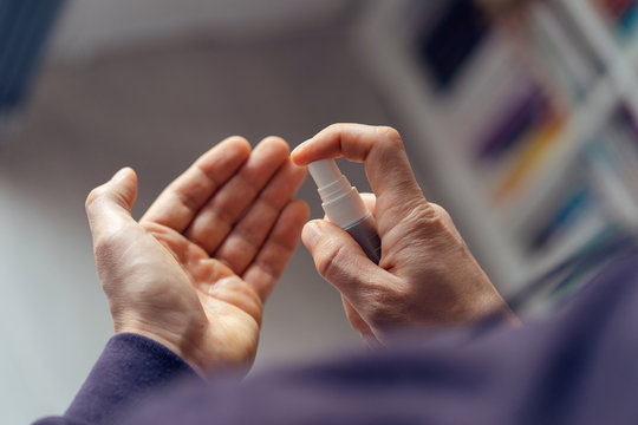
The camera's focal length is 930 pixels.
(1) From the camera's point of view, is the white spray nozzle at pixel 337,194 more than 800 mm away? Write 1 for yes and 0 for no.
Solution: 0
(2) how about the point at 204,211, is it farther than 500 mm from the camera
Write 1 for yes and 0 for no.
Solution: 1
(3) What's the distance from my viewpoint to the point at 331,135? Reply in plain English.
Solution: The depth at the point at 331,135 is 554 mm.
